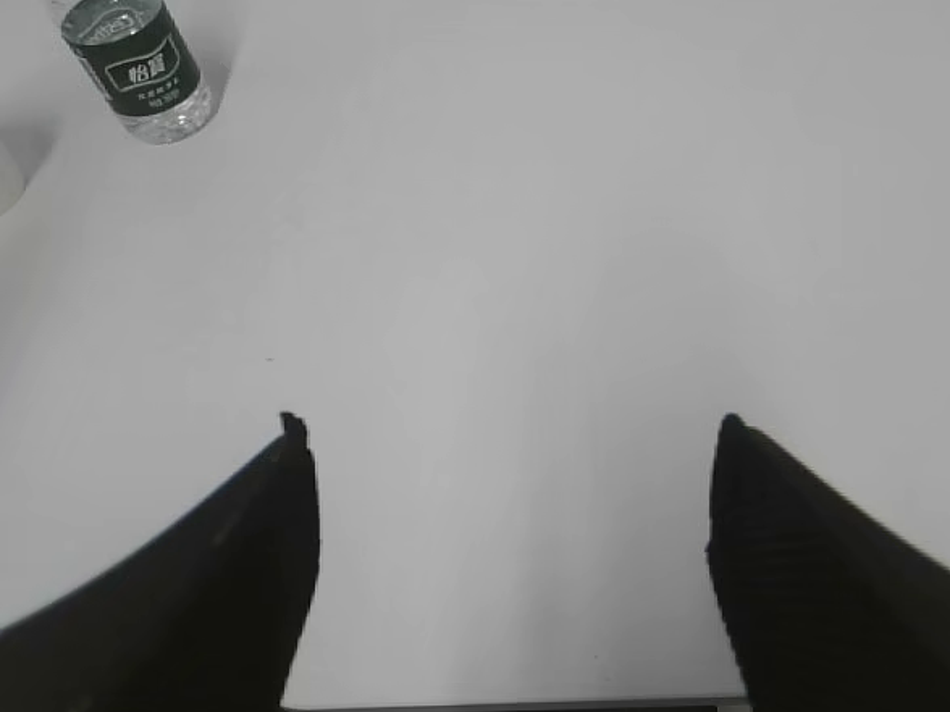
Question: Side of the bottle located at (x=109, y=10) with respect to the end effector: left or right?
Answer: left

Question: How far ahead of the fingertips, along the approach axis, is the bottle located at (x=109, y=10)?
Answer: 389 mm

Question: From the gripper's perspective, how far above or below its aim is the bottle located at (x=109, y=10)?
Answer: up by 44 mm

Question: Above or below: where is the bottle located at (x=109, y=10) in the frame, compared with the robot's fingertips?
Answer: above

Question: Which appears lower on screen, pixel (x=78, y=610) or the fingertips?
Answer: pixel (x=78, y=610)

